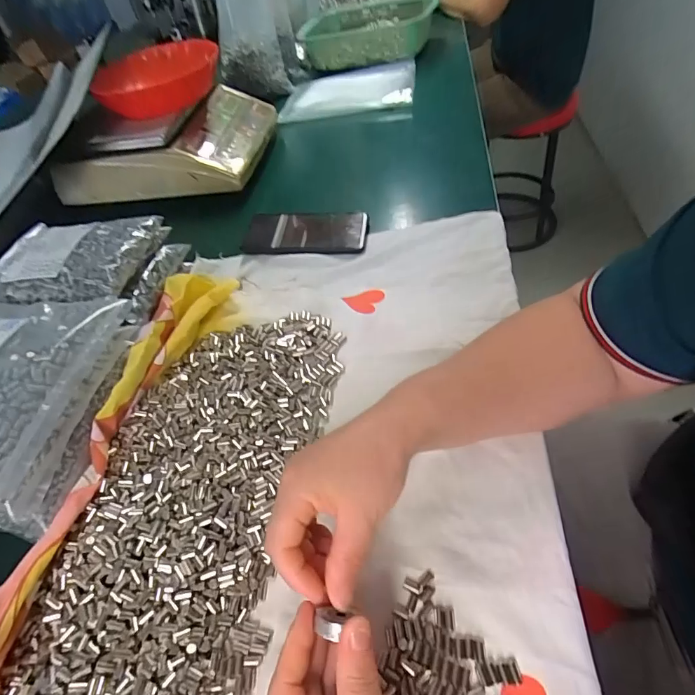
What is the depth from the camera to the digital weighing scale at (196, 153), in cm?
75.2
